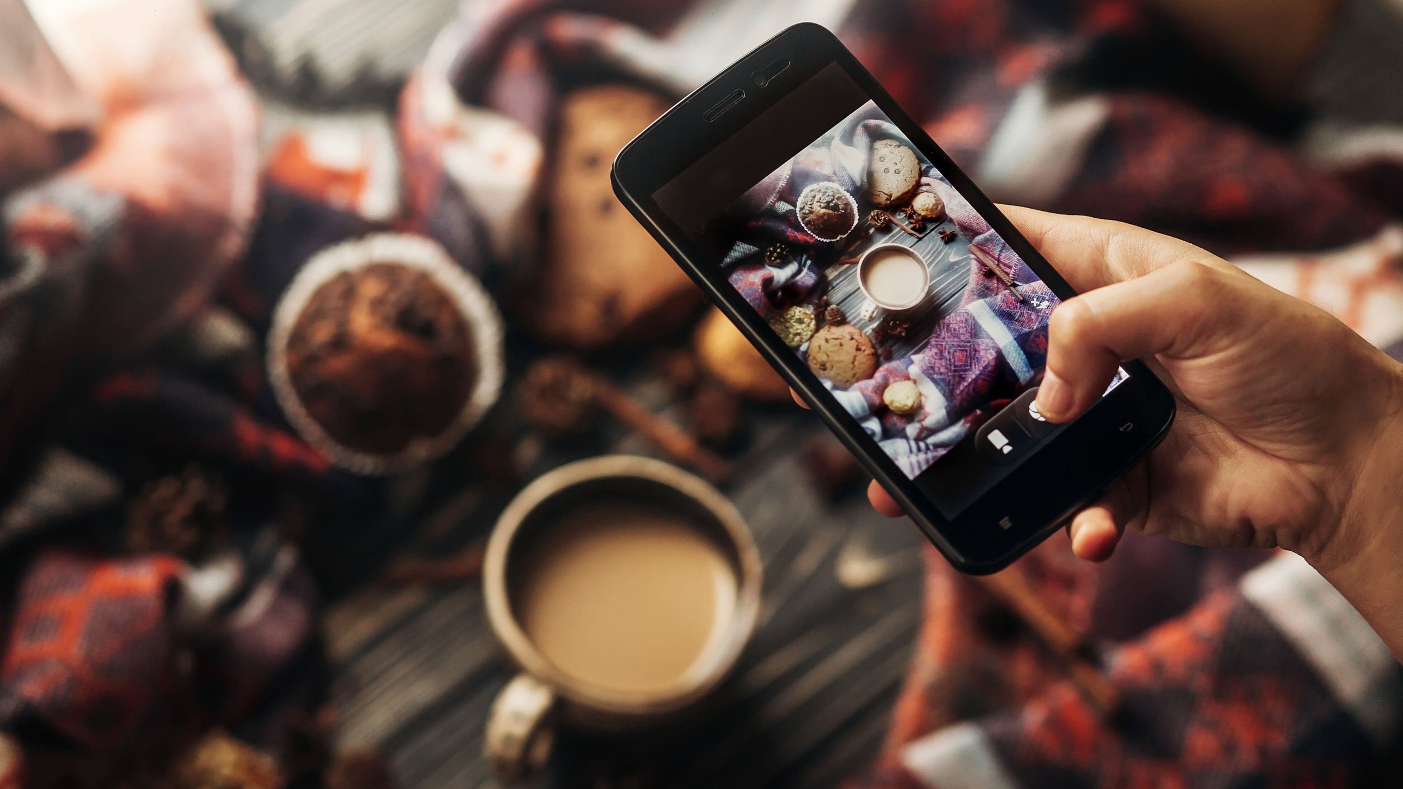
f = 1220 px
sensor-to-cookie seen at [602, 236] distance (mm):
418
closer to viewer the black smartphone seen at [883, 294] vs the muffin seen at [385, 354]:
black smartphone
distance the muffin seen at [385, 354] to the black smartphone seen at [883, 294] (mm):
162
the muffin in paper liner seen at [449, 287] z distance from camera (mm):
395
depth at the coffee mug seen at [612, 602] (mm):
371
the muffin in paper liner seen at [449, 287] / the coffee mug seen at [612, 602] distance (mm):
115
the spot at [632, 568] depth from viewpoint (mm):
375
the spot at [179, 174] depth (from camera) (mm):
373
